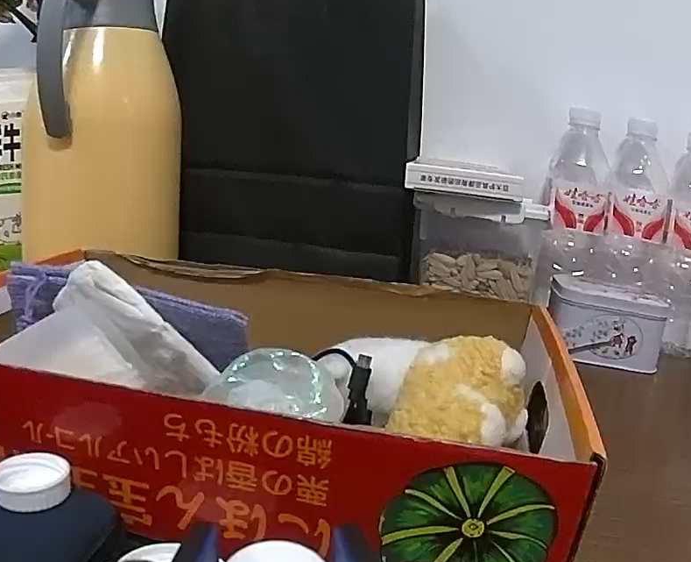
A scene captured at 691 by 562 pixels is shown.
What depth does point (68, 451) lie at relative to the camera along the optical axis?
0.22 m

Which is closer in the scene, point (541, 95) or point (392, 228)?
point (392, 228)

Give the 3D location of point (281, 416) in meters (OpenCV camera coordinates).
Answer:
(-0.020, 0.042, 0.201)

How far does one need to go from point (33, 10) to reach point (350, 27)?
33.5 centimetres

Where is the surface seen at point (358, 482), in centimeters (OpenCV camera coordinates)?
(0.5, 6.4, 20.0)

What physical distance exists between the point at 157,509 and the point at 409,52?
438 mm

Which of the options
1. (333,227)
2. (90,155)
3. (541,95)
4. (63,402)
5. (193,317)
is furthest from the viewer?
(541,95)

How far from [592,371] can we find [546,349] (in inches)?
8.47

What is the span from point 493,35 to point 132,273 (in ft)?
1.42

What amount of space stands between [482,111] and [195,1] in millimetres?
303

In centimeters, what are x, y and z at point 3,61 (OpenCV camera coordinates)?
(-43.7, -30.7, 74.2)

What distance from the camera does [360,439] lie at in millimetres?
197

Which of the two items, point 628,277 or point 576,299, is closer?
point 576,299

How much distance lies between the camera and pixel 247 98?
58.9 centimetres

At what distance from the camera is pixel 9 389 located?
0.22 metres

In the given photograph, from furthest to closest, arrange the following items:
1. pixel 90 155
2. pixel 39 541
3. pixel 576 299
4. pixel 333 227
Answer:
pixel 333 227
pixel 576 299
pixel 90 155
pixel 39 541

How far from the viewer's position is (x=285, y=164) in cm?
58.6

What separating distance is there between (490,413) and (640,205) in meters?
0.41

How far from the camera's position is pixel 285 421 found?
0.658 feet

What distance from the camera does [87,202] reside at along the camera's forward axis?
1.553 feet

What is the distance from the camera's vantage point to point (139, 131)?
484mm

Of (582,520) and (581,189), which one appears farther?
(581,189)

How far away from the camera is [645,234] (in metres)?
0.58
